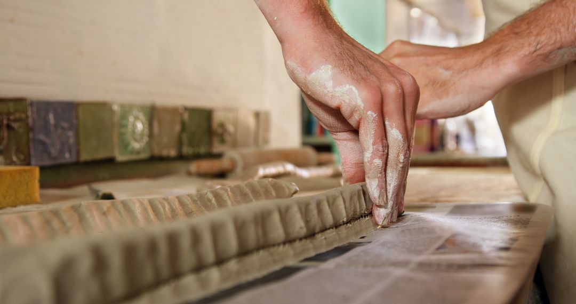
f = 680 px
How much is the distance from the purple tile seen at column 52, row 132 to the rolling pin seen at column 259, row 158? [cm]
49.3 centimetres
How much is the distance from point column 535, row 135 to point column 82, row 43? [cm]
89.3 centimetres
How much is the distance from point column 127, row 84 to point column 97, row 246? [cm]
96.3 centimetres
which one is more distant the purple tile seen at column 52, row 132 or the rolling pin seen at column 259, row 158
The rolling pin
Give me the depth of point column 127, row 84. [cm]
150.8 centimetres
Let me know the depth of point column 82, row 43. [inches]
54.7 inches
